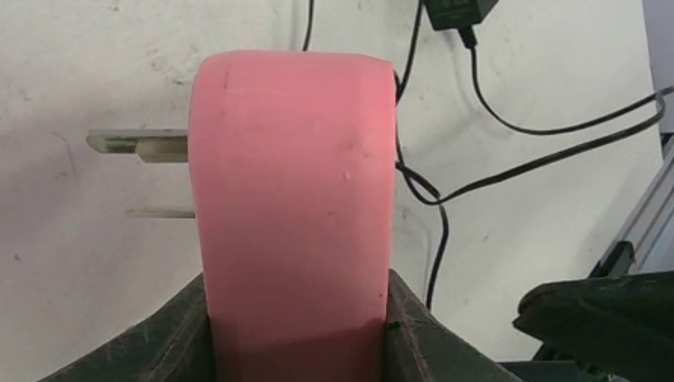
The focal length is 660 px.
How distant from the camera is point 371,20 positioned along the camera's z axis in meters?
0.34

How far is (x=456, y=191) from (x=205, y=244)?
1.044ft

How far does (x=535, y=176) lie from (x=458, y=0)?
0.570 ft

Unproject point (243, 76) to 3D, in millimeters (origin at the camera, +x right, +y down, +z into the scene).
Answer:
(-14, -16, 94)

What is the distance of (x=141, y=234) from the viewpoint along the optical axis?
0.25 metres

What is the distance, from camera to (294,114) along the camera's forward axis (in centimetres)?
9.3

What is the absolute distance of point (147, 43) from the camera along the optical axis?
0.25m

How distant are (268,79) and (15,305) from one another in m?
0.16

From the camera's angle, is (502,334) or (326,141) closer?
(326,141)

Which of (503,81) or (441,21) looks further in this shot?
(503,81)

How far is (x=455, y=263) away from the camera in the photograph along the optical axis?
0.41m

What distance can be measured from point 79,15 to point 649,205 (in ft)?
1.97

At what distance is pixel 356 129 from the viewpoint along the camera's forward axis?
0.09 meters

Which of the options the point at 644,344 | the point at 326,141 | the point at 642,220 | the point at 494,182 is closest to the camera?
the point at 326,141

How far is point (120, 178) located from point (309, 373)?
15.2 cm

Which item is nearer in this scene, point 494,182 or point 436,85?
point 436,85

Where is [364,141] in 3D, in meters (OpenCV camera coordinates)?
(0.004, -0.007, 0.094)

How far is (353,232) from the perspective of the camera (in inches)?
3.90

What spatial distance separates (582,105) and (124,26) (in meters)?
0.40

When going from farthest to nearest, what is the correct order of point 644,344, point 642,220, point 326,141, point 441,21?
point 642,220
point 441,21
point 644,344
point 326,141

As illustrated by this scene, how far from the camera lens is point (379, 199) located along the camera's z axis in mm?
98

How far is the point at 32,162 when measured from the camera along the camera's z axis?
21.6cm

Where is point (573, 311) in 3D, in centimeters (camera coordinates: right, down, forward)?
(6.5, 3.3, 18.2)
